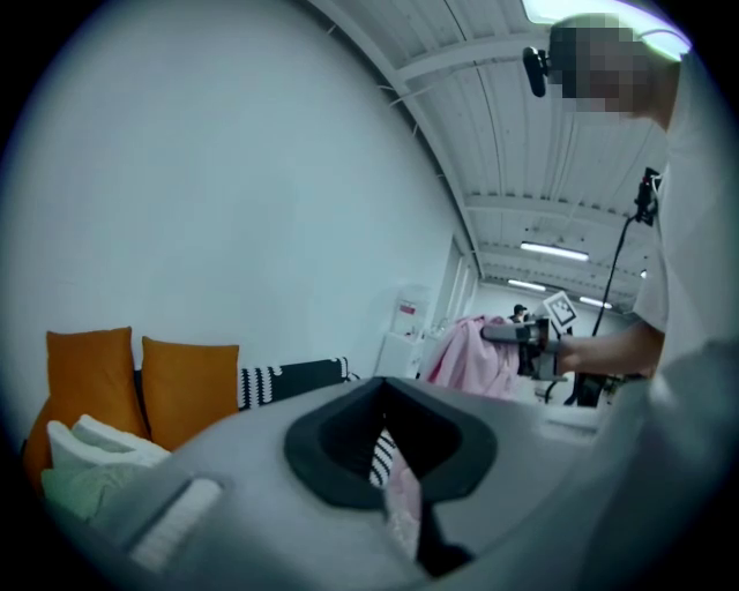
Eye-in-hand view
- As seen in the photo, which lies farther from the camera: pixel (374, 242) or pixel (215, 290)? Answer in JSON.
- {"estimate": "pixel (374, 242)"}
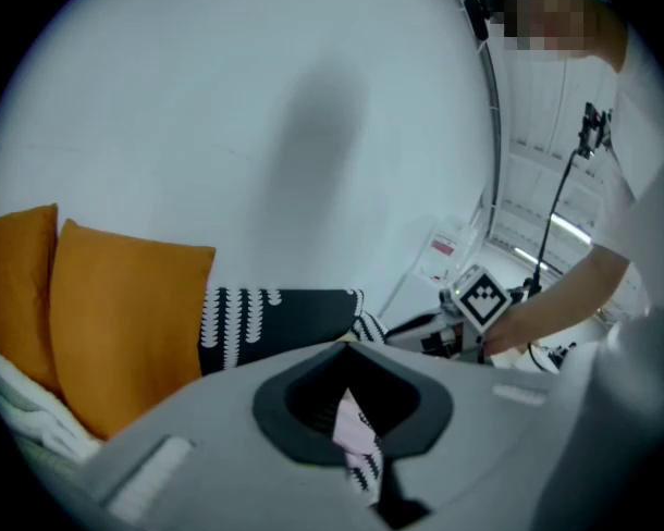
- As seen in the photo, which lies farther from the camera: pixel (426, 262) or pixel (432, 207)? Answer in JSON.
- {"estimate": "pixel (426, 262)"}
